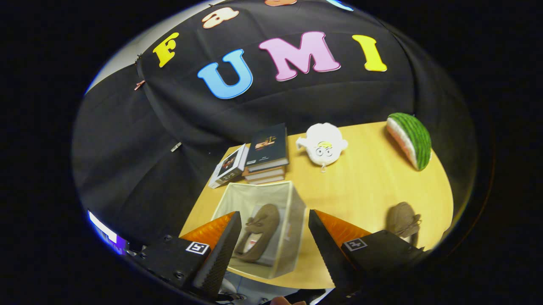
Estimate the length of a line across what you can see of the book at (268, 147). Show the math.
True span ≈ 16.1 cm
Opposite edges: (248, 152), (286, 143)
Span in the image = sqrt((286 - 248)^2 + (152 - 143)^2) = 39 px
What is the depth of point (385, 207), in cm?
28.5
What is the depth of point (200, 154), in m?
1.018
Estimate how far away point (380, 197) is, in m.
0.318
